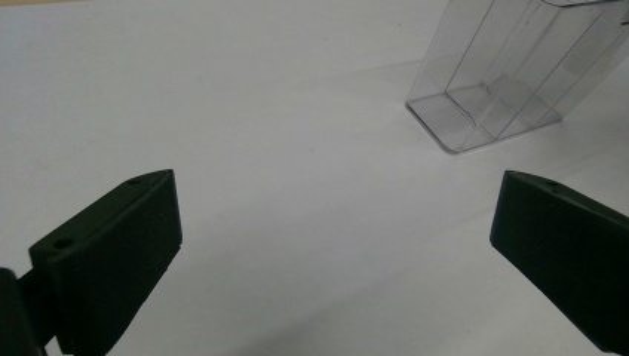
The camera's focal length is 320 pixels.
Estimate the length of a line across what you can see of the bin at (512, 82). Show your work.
True size ≈ 12.8 cm
Opposite edges: (416, 77), (603, 77)
Size in pixels = 603 − 416 = 187 px
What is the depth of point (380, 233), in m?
0.18
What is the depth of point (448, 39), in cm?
20.0
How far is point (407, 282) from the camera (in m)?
0.16
